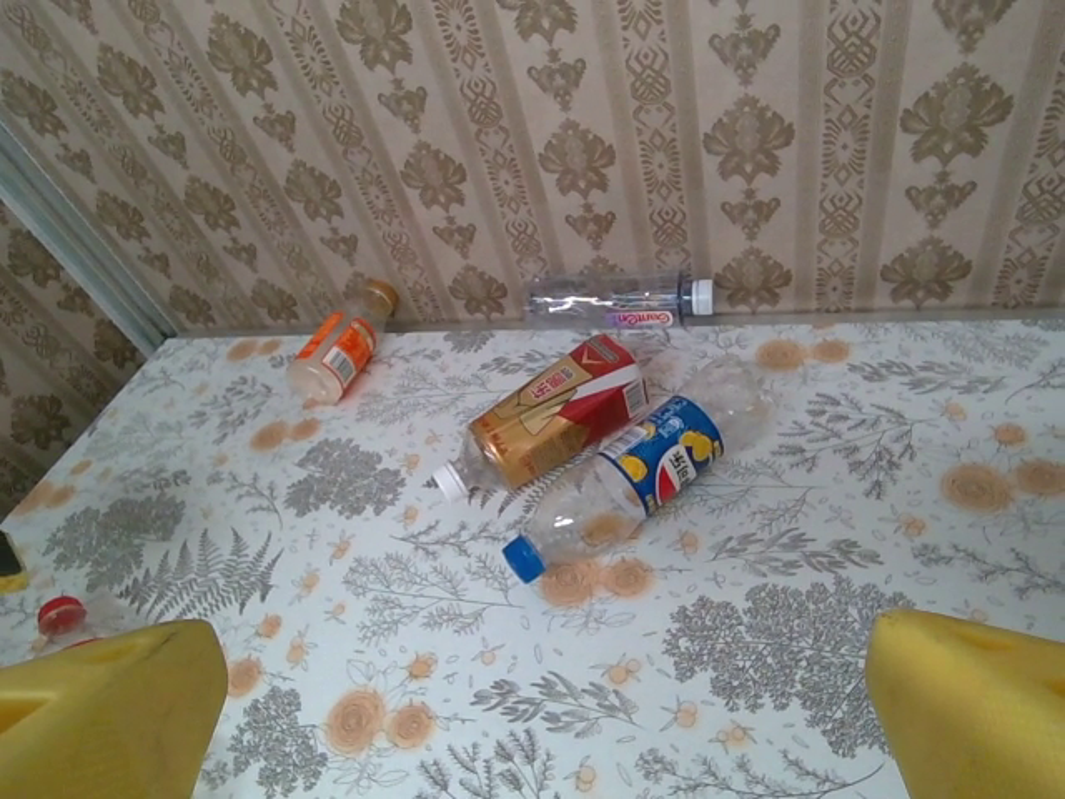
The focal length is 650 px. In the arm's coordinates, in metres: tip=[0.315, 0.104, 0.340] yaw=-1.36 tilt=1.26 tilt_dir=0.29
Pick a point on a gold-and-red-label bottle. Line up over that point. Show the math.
Gold-and-red-label bottle: at (558, 408)
Spot straight below the gripper: below the image
Gap right in the image ~ -0.050 m
Gap up in the image ~ 0.316 m
Image right, in the arm's axes = (cos(yaw), sin(yaw)) = (cos(-1.36), sin(-1.36)) = (0.209, -0.978)
Image up, in the arm's axes = (-sin(yaw), cos(yaw)) = (0.978, 0.209)
Move = gap right * image right + gap up * image up = -0.050 * (0.209, -0.978) + 0.316 * (0.978, 0.209) = (0.299, 0.115) m
Target = tip + move = (0.315, 0.104) + (0.299, 0.115) = (0.614, 0.219) m
Distance to move = sqrt(0.299**2 + 0.115**2) = 0.320 m
Lined up already (within 0.02 m)? 0.320 >= 0.02, so no
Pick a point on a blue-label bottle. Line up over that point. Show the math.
Blue-label bottle: at (664, 458)
Spot straight below the gripper: below the image
Gap right in the image ~ 0.021 m
Gap up in the image ~ 0.257 m
Image right, in the arm's axes = (cos(yaw), sin(yaw)) = (cos(-1.36), sin(-1.36)) = (0.209, -0.978)
Image up, in the arm's axes = (-sin(yaw), cos(yaw)) = (0.978, 0.209)
Move = gap right * image right + gap up * image up = 0.021 * (0.209, -0.978) + 0.257 * (0.978, 0.209) = (0.256, 0.033) m
Target = tip + move = (0.315, 0.104) + (0.256, 0.033) = (0.571, 0.137) m
Distance to move = sqrt(0.256**2 + 0.033**2) = 0.258 m
Lined up already (within 0.02 m)? 0.258 >= 0.02, so no
